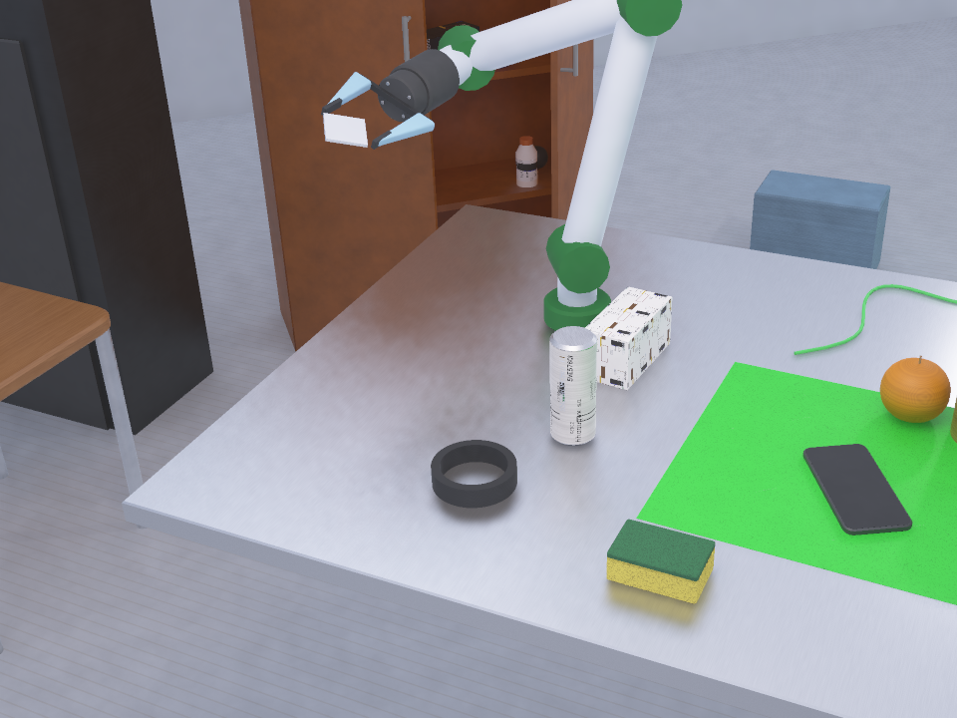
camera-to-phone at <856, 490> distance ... 134 centimeters
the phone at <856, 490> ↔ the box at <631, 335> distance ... 33 centimeters
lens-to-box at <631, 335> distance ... 152 centimeters
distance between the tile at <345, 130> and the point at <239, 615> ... 101 centimeters
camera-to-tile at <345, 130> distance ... 150 centimeters
